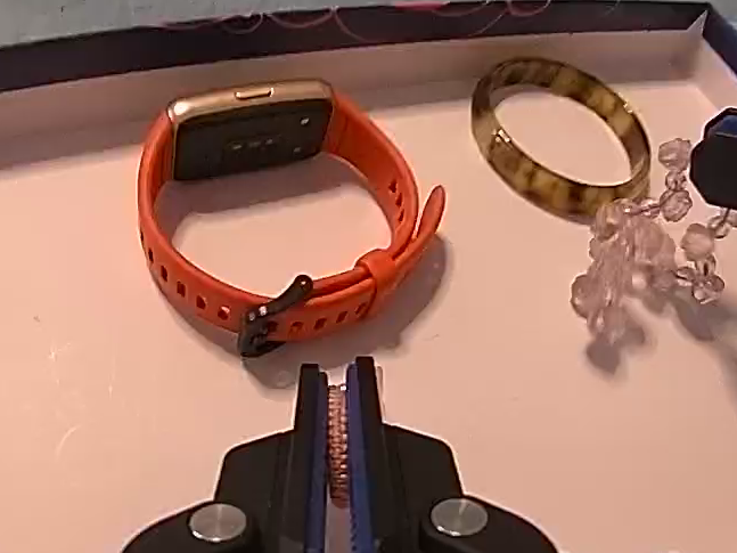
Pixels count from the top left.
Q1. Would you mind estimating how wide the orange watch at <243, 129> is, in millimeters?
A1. 65 millimeters

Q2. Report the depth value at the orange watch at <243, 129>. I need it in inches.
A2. 6.6 inches

